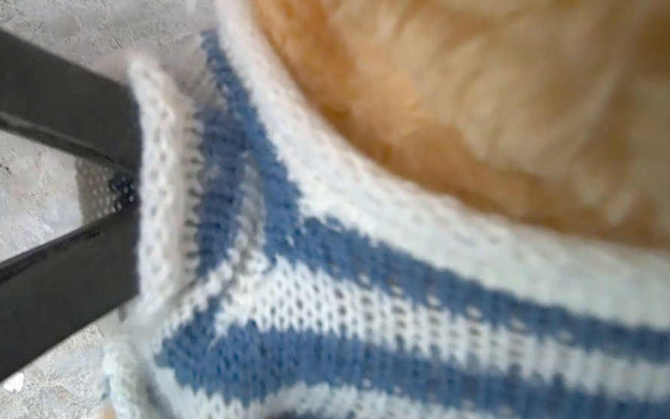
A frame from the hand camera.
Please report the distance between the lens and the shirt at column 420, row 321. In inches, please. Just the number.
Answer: 2.8
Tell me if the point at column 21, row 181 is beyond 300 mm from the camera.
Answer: No
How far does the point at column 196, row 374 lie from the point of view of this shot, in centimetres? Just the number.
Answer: 7.2
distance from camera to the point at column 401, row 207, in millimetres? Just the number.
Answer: 66
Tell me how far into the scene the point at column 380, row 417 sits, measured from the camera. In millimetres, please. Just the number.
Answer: 79
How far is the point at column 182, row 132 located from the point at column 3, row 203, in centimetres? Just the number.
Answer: 17.7
